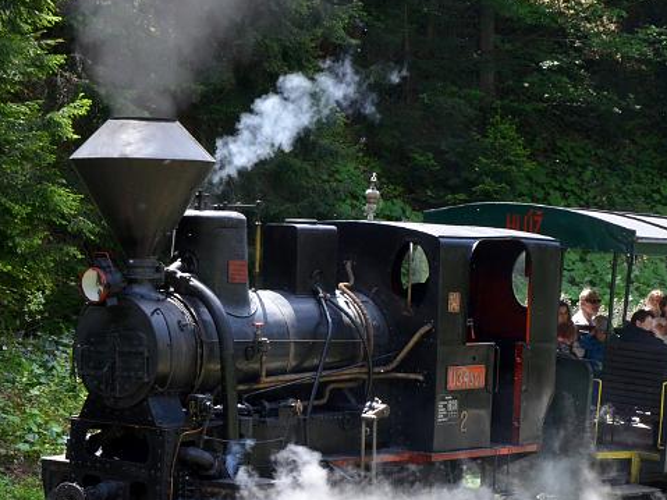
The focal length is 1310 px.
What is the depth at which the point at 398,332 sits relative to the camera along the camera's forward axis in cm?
986

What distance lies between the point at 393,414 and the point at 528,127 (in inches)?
721

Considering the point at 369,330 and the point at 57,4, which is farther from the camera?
the point at 57,4

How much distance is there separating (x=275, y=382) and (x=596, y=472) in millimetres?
3764

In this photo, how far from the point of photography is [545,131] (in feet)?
91.1

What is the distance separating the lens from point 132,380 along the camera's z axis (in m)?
8.04

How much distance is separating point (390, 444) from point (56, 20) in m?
5.86

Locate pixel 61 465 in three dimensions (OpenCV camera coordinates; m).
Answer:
(-1.78, 1.41, 8.44)

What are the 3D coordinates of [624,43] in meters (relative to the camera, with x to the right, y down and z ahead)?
(5.72, -4.04, 26.35)

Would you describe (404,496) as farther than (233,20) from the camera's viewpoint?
No

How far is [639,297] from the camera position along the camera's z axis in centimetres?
2297

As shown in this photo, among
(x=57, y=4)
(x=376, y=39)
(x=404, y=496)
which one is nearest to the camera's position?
(x=404, y=496)

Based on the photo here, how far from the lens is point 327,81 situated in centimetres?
2056

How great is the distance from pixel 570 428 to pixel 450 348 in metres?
1.89

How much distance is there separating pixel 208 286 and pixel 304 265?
130 cm

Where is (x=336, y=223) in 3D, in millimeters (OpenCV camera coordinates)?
(20, -203, 10214)

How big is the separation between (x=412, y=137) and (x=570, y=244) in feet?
44.5

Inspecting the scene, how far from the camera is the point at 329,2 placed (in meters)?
18.0

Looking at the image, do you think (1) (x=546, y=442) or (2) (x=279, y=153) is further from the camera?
(2) (x=279, y=153)

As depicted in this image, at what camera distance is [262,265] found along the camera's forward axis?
32.2ft

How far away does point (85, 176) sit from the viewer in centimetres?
806

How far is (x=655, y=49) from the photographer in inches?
1097

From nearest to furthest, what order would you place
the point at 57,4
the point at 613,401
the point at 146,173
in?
the point at 146,173 < the point at 613,401 < the point at 57,4
